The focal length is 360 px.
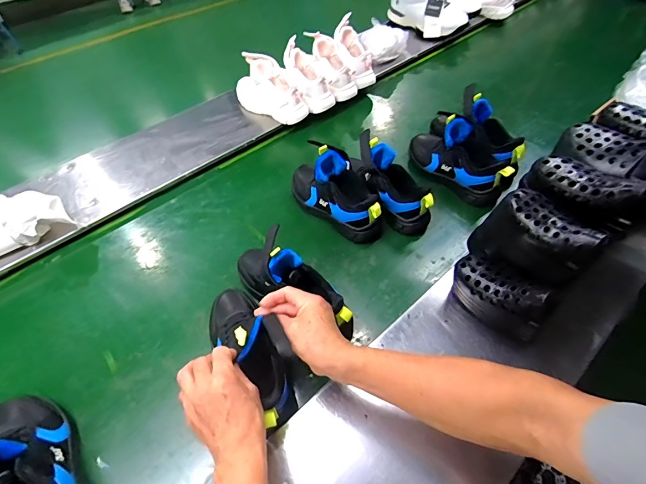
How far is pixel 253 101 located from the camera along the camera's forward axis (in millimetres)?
965

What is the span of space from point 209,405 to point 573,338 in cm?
63.2

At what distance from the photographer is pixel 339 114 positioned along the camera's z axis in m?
1.029

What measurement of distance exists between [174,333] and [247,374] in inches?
8.25

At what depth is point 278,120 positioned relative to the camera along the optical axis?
944mm

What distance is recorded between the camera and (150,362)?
0.584 m

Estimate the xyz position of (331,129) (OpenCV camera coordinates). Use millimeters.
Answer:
(24, -315, 1004)

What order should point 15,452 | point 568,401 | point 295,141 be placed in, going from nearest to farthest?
point 568,401
point 15,452
point 295,141

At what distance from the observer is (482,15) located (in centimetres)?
133.3

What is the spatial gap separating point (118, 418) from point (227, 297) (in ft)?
0.770

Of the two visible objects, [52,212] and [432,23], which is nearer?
[52,212]

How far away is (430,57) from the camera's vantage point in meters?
1.212

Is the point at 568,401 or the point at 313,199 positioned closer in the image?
the point at 568,401

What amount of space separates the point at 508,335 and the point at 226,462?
1.402ft

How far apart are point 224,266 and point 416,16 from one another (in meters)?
1.132

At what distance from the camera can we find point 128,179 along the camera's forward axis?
851 millimetres

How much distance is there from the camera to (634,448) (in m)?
0.267

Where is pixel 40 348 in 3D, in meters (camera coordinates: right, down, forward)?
(-0.472, 0.178, 0.598)

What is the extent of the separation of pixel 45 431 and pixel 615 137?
0.948 m

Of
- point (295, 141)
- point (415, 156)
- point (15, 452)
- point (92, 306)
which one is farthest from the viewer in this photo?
point (295, 141)

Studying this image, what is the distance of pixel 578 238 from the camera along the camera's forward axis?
17.31 inches

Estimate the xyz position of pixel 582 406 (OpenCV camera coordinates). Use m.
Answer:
(0.231, 0.146, 0.318)
